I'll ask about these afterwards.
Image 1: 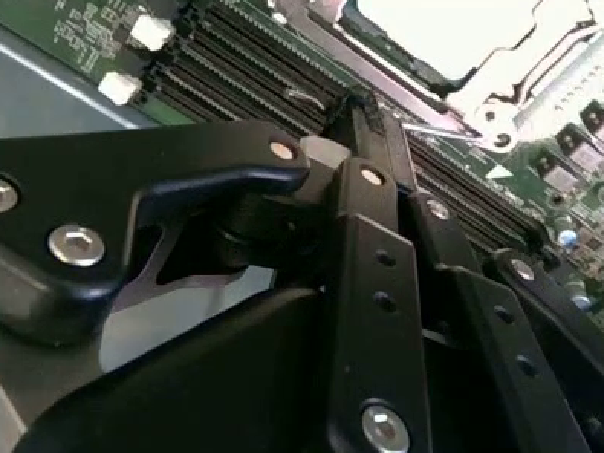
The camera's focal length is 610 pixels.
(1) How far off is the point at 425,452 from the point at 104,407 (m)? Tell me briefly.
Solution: approx 0.03 metres
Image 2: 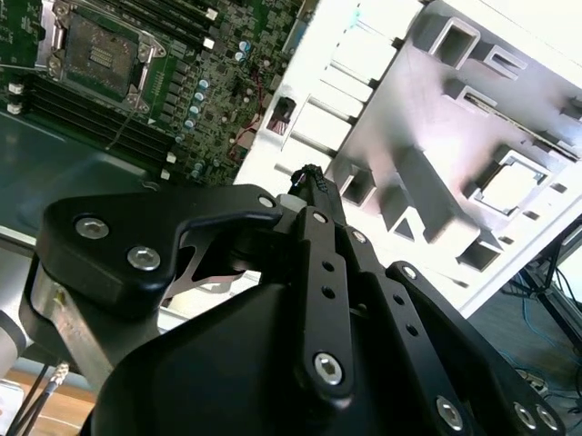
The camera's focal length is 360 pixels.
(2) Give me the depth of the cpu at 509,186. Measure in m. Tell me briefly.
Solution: 0.37 metres from the camera.
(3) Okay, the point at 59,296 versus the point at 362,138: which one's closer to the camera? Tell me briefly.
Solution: Going with the point at 59,296.
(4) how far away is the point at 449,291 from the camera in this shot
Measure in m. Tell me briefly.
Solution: Depth: 0.48 metres.
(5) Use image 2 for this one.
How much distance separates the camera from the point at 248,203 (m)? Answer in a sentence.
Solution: It's about 0.11 metres away.
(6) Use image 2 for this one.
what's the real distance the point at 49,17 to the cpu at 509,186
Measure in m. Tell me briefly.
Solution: About 0.45 metres apart.
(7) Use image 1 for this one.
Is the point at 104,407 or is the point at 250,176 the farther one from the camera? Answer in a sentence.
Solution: It's the point at 250,176.
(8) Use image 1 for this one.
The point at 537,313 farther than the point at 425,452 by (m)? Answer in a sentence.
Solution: The point at 537,313 is 0.04 metres farther back.
